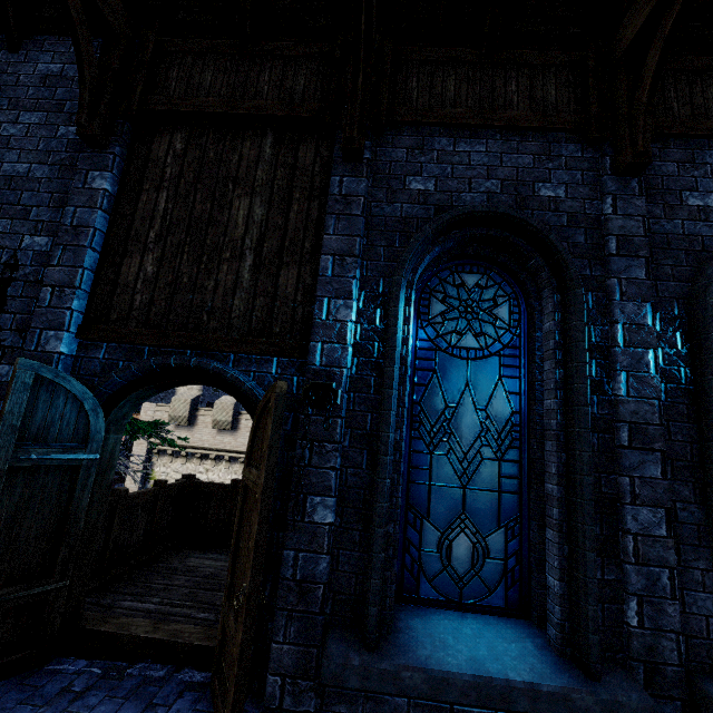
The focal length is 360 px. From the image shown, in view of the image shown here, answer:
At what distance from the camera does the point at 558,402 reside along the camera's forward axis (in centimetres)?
341

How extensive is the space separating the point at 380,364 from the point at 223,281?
1983 mm

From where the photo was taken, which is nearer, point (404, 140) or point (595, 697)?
point (595, 697)

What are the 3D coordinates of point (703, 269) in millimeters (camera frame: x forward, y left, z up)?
(3613, -3517, 886)

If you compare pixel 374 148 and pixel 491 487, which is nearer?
pixel 491 487

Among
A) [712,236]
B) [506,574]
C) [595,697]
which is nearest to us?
[595,697]

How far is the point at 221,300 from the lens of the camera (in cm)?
391

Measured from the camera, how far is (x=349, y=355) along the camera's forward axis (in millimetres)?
3596

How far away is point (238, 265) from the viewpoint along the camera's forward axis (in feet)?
13.1

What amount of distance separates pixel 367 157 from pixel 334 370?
2.48 metres

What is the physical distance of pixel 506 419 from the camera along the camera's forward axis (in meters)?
3.84

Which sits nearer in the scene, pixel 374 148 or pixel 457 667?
pixel 457 667

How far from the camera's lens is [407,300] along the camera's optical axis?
3.69m

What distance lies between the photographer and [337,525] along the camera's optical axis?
3311mm

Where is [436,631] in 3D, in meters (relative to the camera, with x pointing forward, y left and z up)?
(3.16, -0.71, -2.43)

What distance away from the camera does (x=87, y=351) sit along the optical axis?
3877 mm

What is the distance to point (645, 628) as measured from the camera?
2.98m

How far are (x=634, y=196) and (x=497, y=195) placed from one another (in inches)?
56.2

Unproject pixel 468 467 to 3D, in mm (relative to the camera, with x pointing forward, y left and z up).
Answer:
(3754, -1179, -1167)

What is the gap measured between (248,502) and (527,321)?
3497mm

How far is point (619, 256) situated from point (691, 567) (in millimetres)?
2947

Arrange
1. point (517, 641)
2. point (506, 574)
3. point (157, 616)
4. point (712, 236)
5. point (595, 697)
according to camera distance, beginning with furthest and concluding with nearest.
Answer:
point (157, 616) > point (712, 236) > point (506, 574) > point (517, 641) > point (595, 697)

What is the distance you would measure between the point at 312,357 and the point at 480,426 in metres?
1.95
